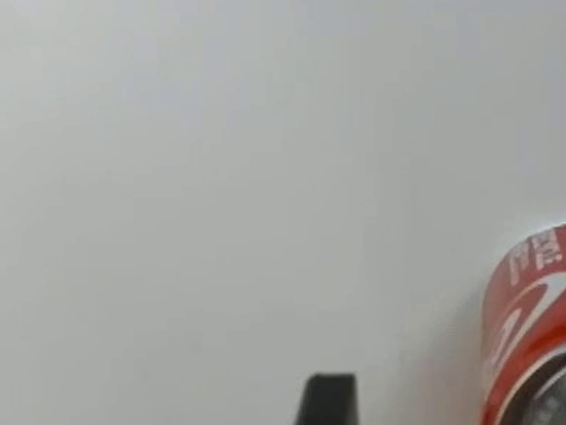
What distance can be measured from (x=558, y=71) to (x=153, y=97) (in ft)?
0.36

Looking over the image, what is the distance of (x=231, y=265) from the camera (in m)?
0.30

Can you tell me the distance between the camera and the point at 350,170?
0.29 metres

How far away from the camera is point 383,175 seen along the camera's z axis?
0.29 meters

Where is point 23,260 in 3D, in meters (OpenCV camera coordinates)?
(-0.071, 0.014, 0.311)

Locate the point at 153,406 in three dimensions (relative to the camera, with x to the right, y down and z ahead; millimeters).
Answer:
(-37, 56, 310)

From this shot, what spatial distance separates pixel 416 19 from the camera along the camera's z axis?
28.1 centimetres

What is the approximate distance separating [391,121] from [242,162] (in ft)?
0.14

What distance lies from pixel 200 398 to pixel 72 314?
0.04m

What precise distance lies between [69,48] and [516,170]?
0.407 feet

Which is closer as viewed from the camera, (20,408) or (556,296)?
(556,296)

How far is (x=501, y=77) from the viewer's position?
10.99 inches

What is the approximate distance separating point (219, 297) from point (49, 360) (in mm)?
53

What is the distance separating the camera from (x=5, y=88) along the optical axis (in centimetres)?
30.5

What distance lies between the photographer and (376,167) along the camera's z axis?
289 millimetres

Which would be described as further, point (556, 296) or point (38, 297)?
point (38, 297)

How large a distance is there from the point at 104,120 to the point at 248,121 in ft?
0.13

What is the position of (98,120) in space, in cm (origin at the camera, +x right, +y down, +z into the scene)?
(-4.9, -2.4, 30.1)

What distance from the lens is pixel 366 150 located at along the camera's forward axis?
0.947 ft

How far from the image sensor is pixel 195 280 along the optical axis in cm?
30.3

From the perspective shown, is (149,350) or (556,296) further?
(149,350)
